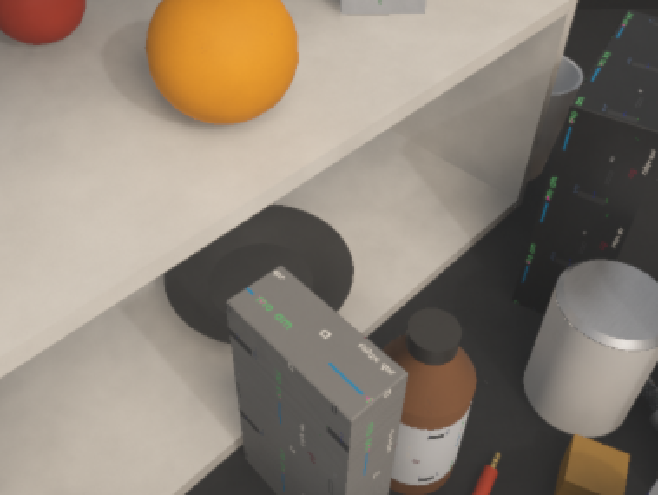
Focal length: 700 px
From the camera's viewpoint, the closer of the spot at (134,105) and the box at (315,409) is the box at (315,409).
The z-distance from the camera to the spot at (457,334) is 40 centimetres.
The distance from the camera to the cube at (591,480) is 45 centimetres.
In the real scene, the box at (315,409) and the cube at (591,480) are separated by 21 centimetres, point to point.
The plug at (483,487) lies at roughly 47 centimetres from the camera.
